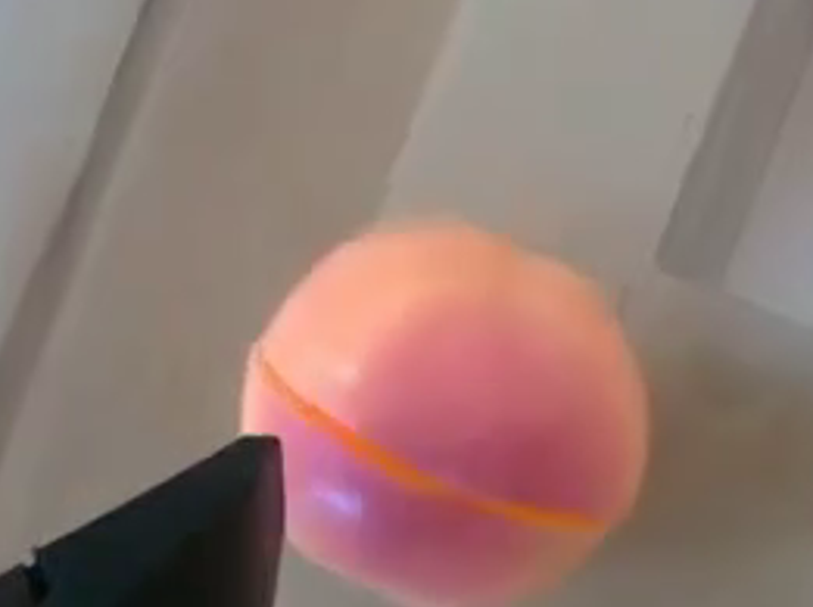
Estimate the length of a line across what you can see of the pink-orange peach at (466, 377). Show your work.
Physical size ≈ 5.2 cm
Edge pixels: (362, 586), (530, 252)
Size in the image = sqrt((530 - 362)^2 + (586 - 252)^2) = 374 px
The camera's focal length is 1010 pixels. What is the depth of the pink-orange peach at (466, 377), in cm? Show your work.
Distance = focal length * physical size / size in the image = 1010 * 5.2 / 374 = 14.0 cm
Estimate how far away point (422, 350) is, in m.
0.13
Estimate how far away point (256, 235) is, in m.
0.17
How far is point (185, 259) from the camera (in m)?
0.17
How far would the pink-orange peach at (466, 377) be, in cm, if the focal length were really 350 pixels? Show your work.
Distance = focal length * physical size / size in the image = 350 * 5.2 / 374 = 4.9 cm
